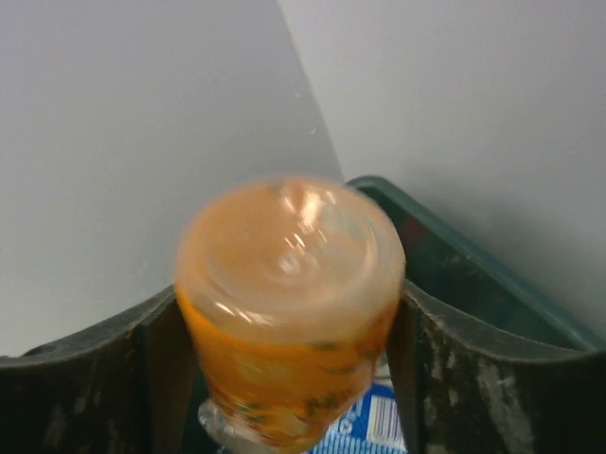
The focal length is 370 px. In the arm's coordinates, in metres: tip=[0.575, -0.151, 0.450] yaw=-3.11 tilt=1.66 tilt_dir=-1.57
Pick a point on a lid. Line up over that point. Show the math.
Lid: at (287, 260)
Spot straight below the gripper: (291, 278)
Gap right in the image ≈ 0.006 m
Gap up in the image ≈ -0.009 m (measured in the arm's xy plane; from this camera angle, the point appears above the landing spot)
Image right, in the arm's axes = (cos(yaw), sin(yaw)) = (cos(-3.11), sin(-3.11)) = (-1.000, -0.032)
Image up, in the arm's axes = (-sin(yaw), cos(yaw)) = (0.032, -1.000)
Move = gap right × image right + gap up × image up = 0.006 × (-1.000, -0.032) + (-0.009) × (0.032, -1.000) = (-0.006, 0.009) m
Target = tip + move = (0.575, -0.151) + (-0.006, 0.009) = (0.569, -0.142) m
Distance to move = √((-0.006)² + 0.009²) = 0.011 m
Already lined up (within 0.02 m)? 0.011 < 0.02, so yes
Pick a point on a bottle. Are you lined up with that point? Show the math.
Bottle: at (289, 281)
Spot straight below the gripper: (291, 278)
Gap right in the image ≈ 0.007 m
Gap up in the image ≈ -0.018 m
Image right, in the arm's axes = (cos(yaw), sin(yaw)) = (cos(-3.11), sin(-3.11)) = (-1.000, -0.032)
Image up, in the arm's axes = (-sin(yaw), cos(yaw)) = (0.032, -1.000)
Move = gap right × image right + gap up × image up = 0.007 × (-1.000, -0.032) + (-0.018) × (0.032, -1.000) = (-0.008, 0.018) m
Target = tip + move = (0.575, -0.151) + (-0.008, 0.018) = (0.567, -0.133) m
Distance to move = √((-0.008)² + 0.018²) = 0.01970 m
Lined up (within 0.02 m)? 0.01970 < 0.02, so yes
